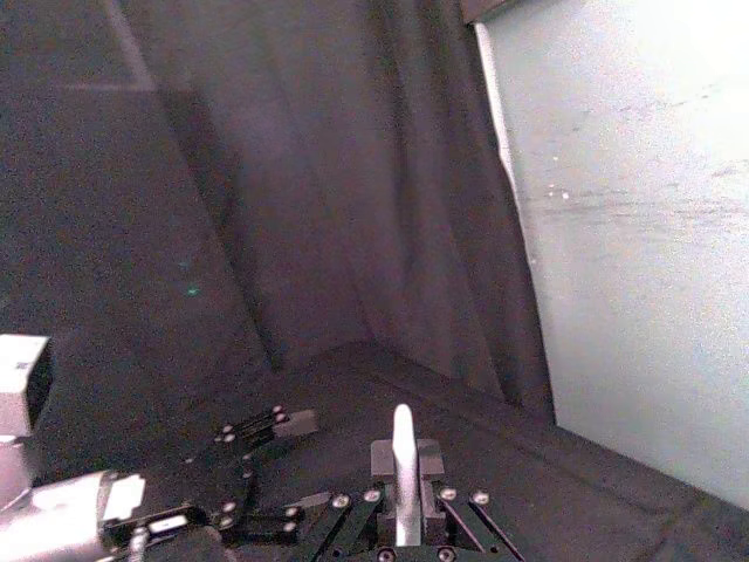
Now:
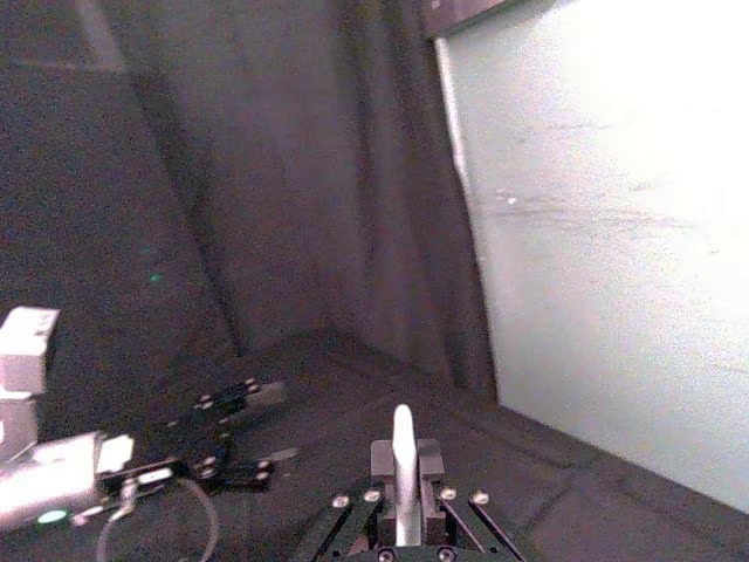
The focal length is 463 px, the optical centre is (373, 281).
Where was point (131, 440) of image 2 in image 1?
[143, 481]
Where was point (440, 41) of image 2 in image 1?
[479, 27]
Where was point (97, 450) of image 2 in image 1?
[105, 493]
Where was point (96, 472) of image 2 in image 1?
[102, 520]
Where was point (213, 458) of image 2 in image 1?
[234, 504]
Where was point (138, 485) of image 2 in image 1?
[149, 534]
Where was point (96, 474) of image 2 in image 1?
[101, 523]
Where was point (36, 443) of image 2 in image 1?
[33, 488]
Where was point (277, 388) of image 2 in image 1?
[309, 416]
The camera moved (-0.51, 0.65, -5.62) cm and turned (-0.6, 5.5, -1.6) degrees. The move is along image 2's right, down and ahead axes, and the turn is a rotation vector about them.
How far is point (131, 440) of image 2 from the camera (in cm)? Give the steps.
In image 1: (143, 481)
Lens distortion: small
Without the rotation = (143, 481) rotated by (0.6, -5.5, 1.6) degrees = (80, 479)
Shift in x = 80 - 131 = -51 px
Pixels from centre = 80 - 373 = -293 px
Depth = (focal length · move right - pixels from centre · move ahead) / shift = (463 · (-0.51) - (-293) · (-5.62)) / (-51) = (-236.13 - 1646.66) / (-51) = -1882.79 / (-51) = 36.9 cm
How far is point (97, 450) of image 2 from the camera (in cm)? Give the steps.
In image 1: (105, 493)
Lens distortion: small
Without the rotation = (105, 493) rotated by (0.6, -5.5, 1.6) degrees = (37, 492)
Shift in x = 37 - 97 = -60 px
Pixels from centre = 37 - 373 = -336 px
Depth = (focal length · move right - pixels from centre · move ahead) / shift = (463 · (-0.51) - (-336) · (-5.62)) / (-60) = (-236.13 - 1888.32) / (-60) = -2124.45 / (-60) = 35.4 cm
